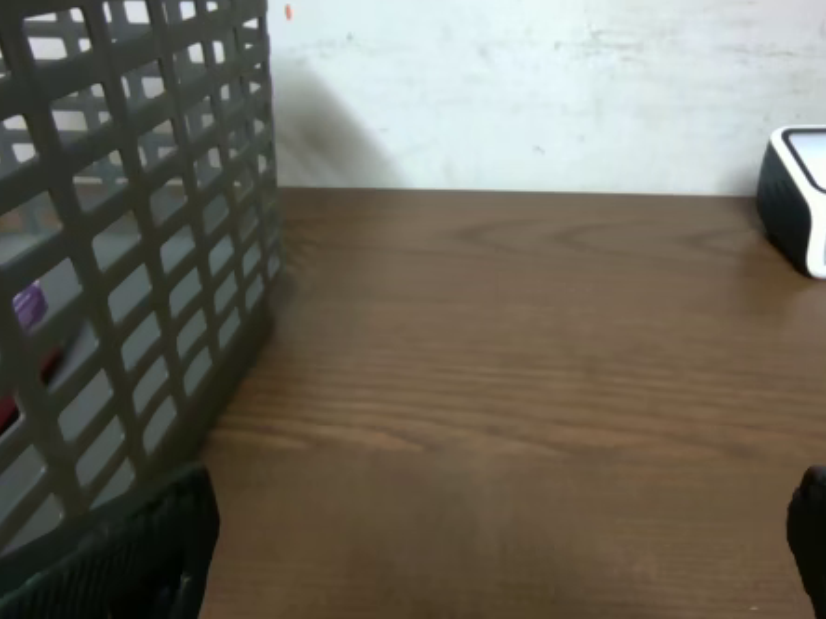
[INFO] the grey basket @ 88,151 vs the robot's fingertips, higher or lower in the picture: Higher.
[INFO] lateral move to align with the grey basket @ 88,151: Left 14.5 cm.
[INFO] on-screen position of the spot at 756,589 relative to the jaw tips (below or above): Below.
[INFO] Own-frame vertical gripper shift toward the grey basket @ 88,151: Up.
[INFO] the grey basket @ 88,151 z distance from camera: 21.1 cm.
